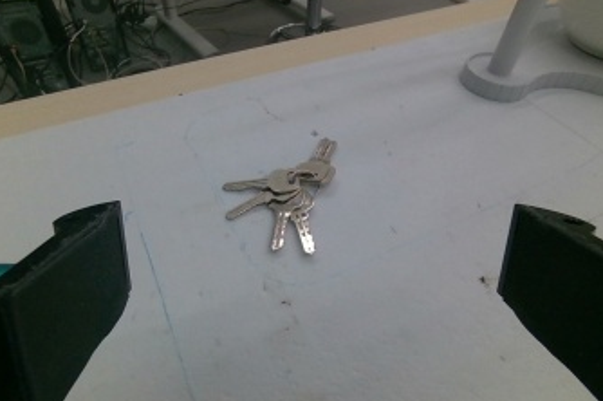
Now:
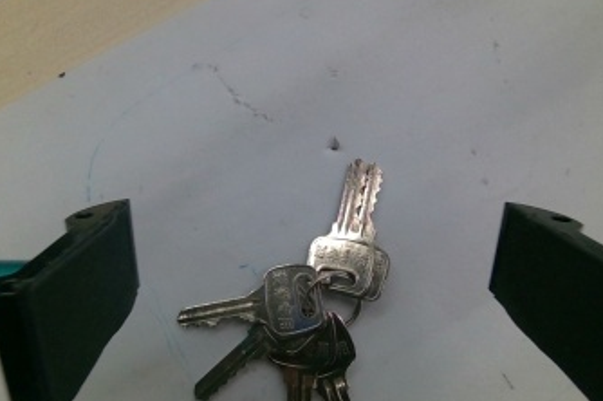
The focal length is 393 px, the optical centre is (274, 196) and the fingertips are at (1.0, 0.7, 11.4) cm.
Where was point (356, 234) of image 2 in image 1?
[319, 161]
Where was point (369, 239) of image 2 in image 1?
[326, 164]
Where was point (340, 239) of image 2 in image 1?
[311, 163]
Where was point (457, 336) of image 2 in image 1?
[368, 208]
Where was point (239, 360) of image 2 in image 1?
[252, 203]
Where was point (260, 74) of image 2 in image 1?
[281, 104]
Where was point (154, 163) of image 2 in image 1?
[221, 130]
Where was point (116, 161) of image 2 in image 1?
[202, 127]
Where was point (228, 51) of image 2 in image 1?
[266, 94]
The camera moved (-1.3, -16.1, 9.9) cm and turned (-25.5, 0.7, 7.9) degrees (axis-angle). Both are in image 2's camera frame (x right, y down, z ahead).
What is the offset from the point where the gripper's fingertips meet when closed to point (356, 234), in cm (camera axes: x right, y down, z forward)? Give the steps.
In image 1: (319, 161)
Lens distortion: small
Corrected for the turn = (319, 161) rotated by (25.5, -0.7, -7.9) degrees = (301, -43)
Disparity in y = -43 - 234 = -277 px
Pixels from centre = -43 - 196 = -239 px
Depth = (focal length * move down - pixels from centre * move ahead) / disparity = (393 * (-16.1) - (-239) * 9.9) / (-277) = (-6327.3 - (-2366.1)) / (-277) = -3961.2 / (-277) = 14.3 cm
Right of the camera = (x - centre x) * depth / focal length = (356 - 274) * 14.3 / 393 = 3.0 cm
Down from the camera = (y - centre y) * depth / focal length = (234 - 196) * 14.3 / 393 = 1.4 cm
Offset = (right, down, depth) - fingertips = (3.0, 1.4, 14.3) - (1.0, 0.7, 11.4) = (2.0, 0.7, 2.9) cm
Between the fingers? no
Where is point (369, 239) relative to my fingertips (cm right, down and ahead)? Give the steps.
In image 1: (326, 164)
Lens distortion: small
Corrected for the turn = (326, 164) rotated by (25.5, -0.7, -7.9) degrees = (310, -40)
Disparity in y = -40 - 239 = -279 px
Pixels from centre = -40 - 196 = -236 px
Depth = (focal length * move down - pixels from centre * move ahead) / disparity = (393 * (-16.1) - (-236) * 9.9) / (-279) = (-6327.3 - (-2336.4)) / (-279) = -3990.9 / (-279) = 14.3 cm
Right of the camera = (x - centre x) * depth / focal length = (369 - 274) * 14.3 / 393 = 3.5 cm
Down from the camera = (y - centre y) * depth / focal length = (239 - 196) * 14.3 / 393 = 1.6 cm
Offset = (right, down, depth) - fingertips = (3.5, 1.6, 14.3) - (1.0, 0.7, 11.4) = (2.5, 0.9, 2.9) cm
Between the fingers? no
